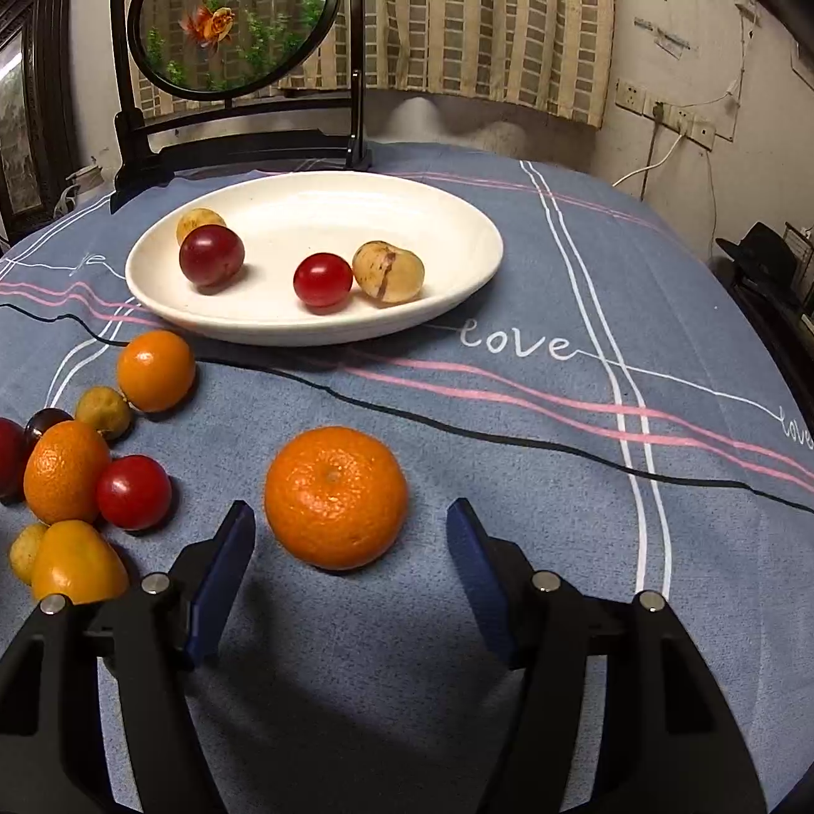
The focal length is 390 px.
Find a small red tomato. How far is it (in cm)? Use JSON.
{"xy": [133, 487], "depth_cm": 12.1}
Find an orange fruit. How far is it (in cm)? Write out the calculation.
Position in the image: (335, 487)
Opposite edges: (268, 469), (400, 526)
Span in pixels = √((400 − 268)² + (526 − 469)²) = 144 px
Real span ≈ 4.3 cm
Depth = focal length × real span ÷ span in pixels = 390 × 4.3 ÷ 144 = 11.6 cm
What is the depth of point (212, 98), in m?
0.352
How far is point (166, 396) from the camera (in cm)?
16.0
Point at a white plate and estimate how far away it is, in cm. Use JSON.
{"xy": [293, 216], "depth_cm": 29.9}
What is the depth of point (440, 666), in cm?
9.8
